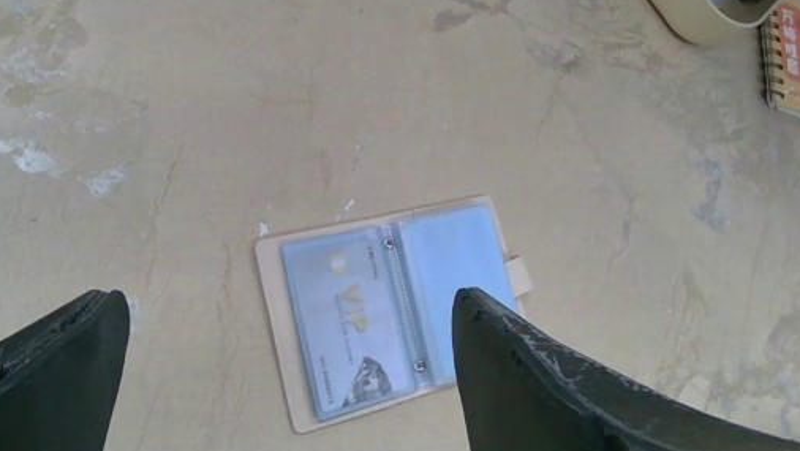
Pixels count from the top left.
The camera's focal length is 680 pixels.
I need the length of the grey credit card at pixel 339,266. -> 94 millimetres.
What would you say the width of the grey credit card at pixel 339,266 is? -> 61 millimetres.
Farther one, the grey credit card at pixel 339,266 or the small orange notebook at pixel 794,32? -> The small orange notebook.
